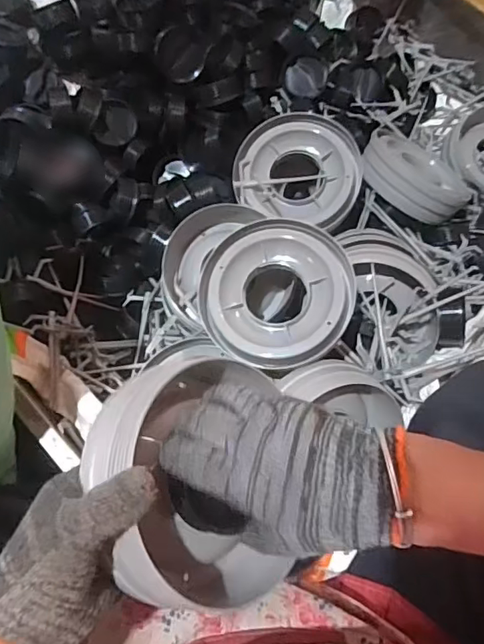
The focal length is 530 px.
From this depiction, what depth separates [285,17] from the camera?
2.619 feet

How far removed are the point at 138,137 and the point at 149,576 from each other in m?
0.623

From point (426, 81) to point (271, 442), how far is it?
81.4 centimetres

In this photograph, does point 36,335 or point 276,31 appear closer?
point 36,335

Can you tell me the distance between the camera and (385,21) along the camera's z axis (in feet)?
3.000

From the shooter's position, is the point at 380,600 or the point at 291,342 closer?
the point at 380,600

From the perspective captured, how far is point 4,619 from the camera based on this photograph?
10.44 inches

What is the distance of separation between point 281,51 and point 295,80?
47 millimetres

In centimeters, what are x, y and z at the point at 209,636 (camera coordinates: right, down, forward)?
(-2.3, 22.2, 37.3)

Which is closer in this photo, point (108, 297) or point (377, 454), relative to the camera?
point (377, 454)

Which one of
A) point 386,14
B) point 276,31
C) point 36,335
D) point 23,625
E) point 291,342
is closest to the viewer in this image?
point 23,625

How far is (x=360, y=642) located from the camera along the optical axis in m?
0.378

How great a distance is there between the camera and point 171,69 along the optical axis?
0.725 m

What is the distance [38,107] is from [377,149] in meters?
0.479

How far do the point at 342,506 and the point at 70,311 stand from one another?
47.7cm

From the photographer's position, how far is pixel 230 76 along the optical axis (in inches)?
28.76

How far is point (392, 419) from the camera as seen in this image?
0.568 metres

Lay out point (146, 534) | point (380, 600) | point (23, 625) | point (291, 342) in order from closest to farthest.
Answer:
1. point (23, 625)
2. point (146, 534)
3. point (380, 600)
4. point (291, 342)

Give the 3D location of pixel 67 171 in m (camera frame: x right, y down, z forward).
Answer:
(-0.241, -0.209, 0.726)

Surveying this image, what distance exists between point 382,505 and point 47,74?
2.494ft

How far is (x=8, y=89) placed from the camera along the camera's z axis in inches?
28.69

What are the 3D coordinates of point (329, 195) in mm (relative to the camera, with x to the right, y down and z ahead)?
(110, -158, 666)

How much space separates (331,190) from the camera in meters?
0.666
